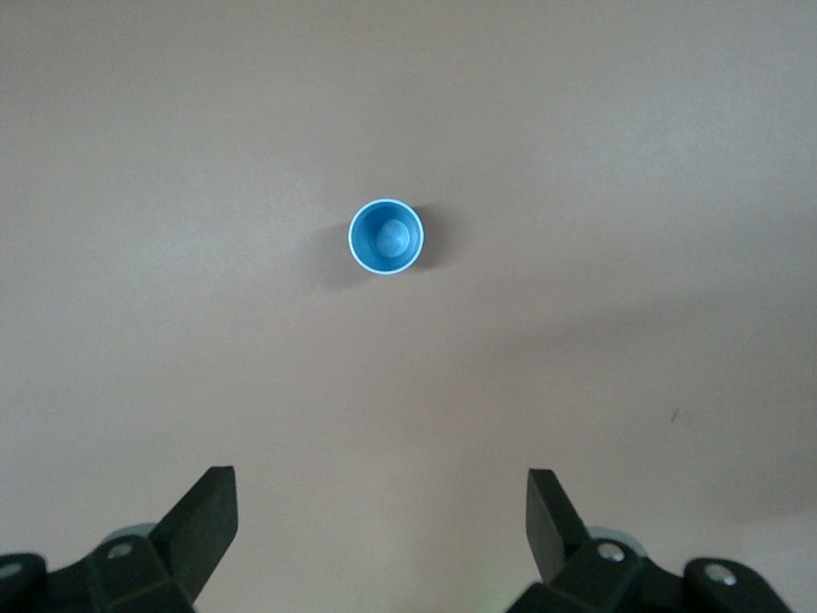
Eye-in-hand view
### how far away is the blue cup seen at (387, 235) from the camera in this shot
approx. 23.9 in

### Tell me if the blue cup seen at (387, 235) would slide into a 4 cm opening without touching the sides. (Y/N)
N

